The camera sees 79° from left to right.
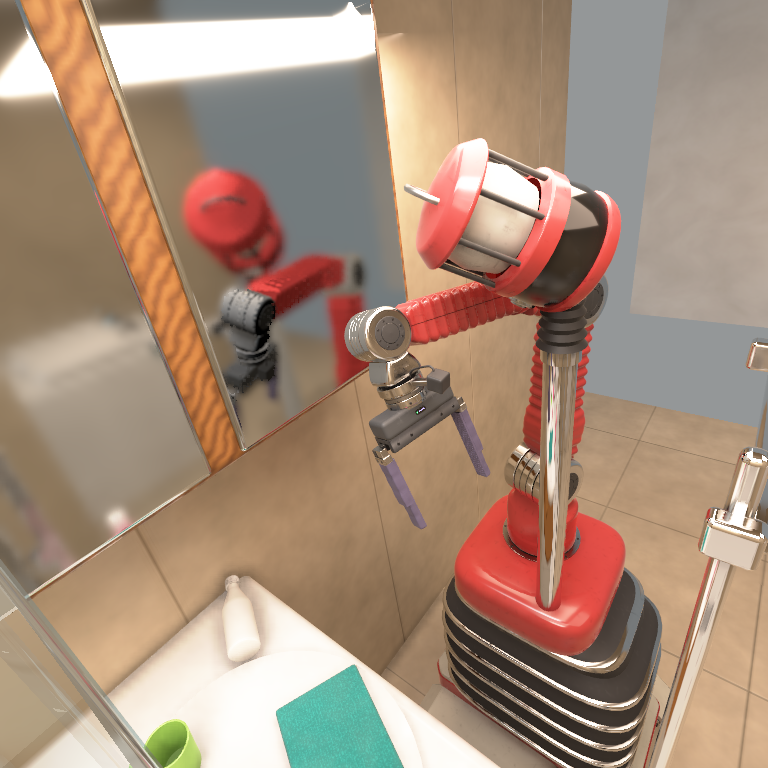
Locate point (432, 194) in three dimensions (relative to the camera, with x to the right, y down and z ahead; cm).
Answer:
(5.8, -22.5, 54.8)

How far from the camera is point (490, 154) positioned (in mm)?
519

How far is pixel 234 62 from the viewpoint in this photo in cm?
57.0

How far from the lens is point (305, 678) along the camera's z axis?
2.692 ft

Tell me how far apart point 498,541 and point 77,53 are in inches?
43.75

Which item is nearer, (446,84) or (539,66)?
(446,84)

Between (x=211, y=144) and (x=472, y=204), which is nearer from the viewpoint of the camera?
(x=472, y=204)

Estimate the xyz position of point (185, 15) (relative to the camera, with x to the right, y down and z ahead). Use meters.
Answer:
(-0.222, -0.413, 0.516)

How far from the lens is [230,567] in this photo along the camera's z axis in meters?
1.03

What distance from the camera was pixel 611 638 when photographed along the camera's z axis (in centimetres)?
102.3

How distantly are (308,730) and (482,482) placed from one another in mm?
1429

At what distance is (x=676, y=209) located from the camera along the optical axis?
356.0 centimetres

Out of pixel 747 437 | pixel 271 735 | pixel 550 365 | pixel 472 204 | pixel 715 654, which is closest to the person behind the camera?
pixel 472 204

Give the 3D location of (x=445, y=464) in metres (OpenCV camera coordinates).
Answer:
(0.231, 0.303, 1.732)

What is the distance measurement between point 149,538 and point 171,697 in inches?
11.34

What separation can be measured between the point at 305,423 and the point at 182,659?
53.3 cm

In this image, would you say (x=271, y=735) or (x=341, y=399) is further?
(x=341, y=399)

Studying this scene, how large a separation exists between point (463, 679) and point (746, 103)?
153.15 inches

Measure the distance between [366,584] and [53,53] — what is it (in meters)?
1.44

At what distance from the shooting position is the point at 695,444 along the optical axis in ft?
8.26

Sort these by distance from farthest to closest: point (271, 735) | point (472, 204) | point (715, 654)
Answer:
point (715, 654) → point (271, 735) → point (472, 204)

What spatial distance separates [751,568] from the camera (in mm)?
443

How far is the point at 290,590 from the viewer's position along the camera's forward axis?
1198 millimetres
